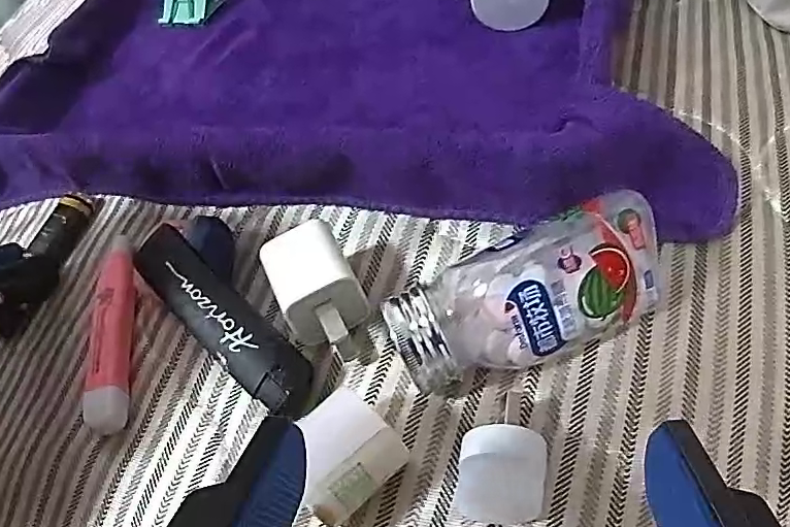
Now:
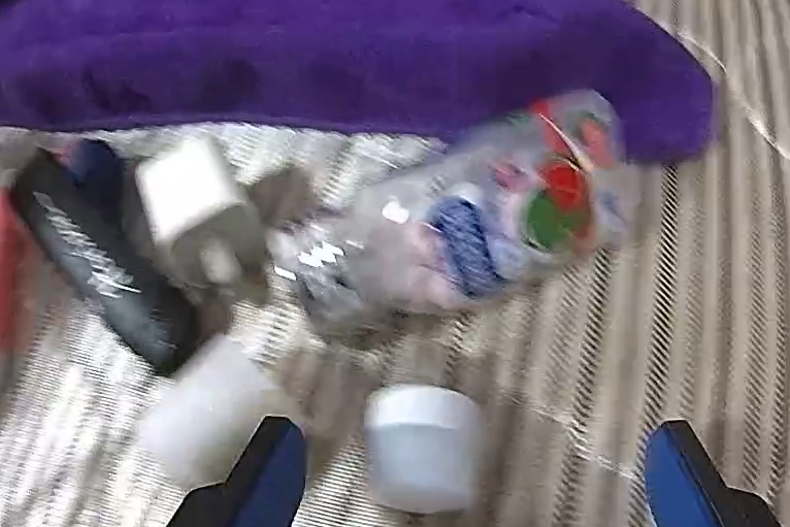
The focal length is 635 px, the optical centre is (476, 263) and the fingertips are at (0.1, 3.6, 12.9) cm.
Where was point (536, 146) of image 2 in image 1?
[590, 237]
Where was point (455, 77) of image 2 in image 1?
[518, 175]
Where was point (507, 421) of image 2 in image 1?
[568, 452]
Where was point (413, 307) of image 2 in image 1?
[493, 364]
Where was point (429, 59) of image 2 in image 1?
[496, 158]
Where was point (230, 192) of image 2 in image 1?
[339, 268]
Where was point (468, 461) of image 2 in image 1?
[536, 483]
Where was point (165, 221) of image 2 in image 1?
[284, 291]
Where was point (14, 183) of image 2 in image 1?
[135, 250]
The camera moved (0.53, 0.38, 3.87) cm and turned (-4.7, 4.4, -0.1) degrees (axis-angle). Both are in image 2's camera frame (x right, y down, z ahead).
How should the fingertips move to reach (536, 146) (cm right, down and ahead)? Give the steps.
In image 1: (590, 237)
Lens distortion: small
Without the rotation = (590, 237) rotated by (4.7, -4.4, 0.1) degrees = (541, 185)
Shift in y = 185 - 146 = 39 px
Pixels from centre = 185 - 263 = -78 px
Depth = (focal length × move down - pixels from centre × move ahead) / shift = (635 × 0.38 - (-78) × 3.87) / 39 = (241.3 - (-301.86)) / 39 = 543.16 / 39 = 13.9 cm
Right of the camera = (x - centre x) × depth / focal length = (536 - 476) × 13.9 / 635 = 1.3 cm
Down from the camera = (y - centre y) × depth / focal length = (146 - 263) × 13.9 / 635 = -2.6 cm
From the fingertips = (right, down, depth) - fingertips = (1.3, -2.6, 13.9) - (0.1, 3.6, 12.9) = (1.2, -6.2, 1.0) cm
Would the fingertips close on that exact spot? no
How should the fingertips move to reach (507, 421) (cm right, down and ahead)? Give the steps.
In image 1: (568, 452)
Lens distortion: too large to triangulate
Depth ≈ 14.1 cm
Right of the camera = (x - centre x) × depth / focal length = (507 - 476) × 14.1 / 635 = 0.7 cm
Down from the camera = (y - centre y) × depth / focal length = (421 - 263) × 14.1 / 635 = 3.5 cm
From the fingertips = (right, down, depth) - fingertips = (0.7, 3.5, 14.1) - (0.1, 3.6, 12.9) = (0.6, -0.1, 1.2) cm
Would the fingertips close on that exact spot? maybe
